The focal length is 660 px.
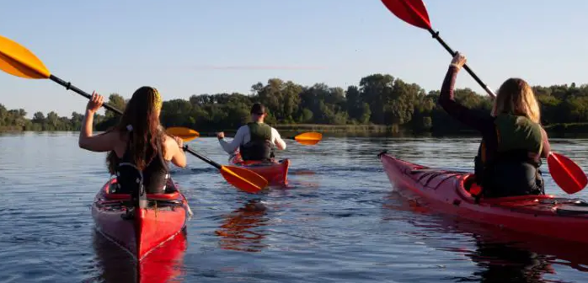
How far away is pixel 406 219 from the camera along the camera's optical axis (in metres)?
8.65

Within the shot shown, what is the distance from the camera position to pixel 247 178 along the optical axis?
8935 mm

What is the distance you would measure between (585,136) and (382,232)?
133 ft

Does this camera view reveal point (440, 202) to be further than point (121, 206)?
Yes

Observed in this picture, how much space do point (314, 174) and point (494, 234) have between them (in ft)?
28.9

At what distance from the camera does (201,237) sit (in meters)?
7.12

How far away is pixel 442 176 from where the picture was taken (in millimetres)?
9601

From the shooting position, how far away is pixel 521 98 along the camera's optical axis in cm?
729

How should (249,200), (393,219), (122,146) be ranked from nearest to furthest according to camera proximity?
(122,146) → (393,219) → (249,200)

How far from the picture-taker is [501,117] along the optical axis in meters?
7.19

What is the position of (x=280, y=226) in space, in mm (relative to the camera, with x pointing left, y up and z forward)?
(161, -1045, 8011)

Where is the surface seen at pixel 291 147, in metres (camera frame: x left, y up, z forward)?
(0.11, -0.31, 32.11)

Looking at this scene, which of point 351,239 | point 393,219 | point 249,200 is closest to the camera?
point 351,239

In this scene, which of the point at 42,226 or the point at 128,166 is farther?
the point at 42,226

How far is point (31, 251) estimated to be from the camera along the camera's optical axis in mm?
6098

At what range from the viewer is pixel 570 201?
7.43 meters

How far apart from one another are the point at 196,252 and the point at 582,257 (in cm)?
358

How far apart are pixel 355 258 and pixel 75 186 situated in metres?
8.39

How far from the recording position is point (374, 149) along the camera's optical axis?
29.3m

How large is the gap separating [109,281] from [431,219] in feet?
15.9

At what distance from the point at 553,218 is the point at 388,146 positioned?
1042 inches

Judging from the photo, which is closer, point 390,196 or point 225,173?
point 225,173

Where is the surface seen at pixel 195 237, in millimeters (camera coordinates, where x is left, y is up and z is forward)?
(1081, -1054, 7166)
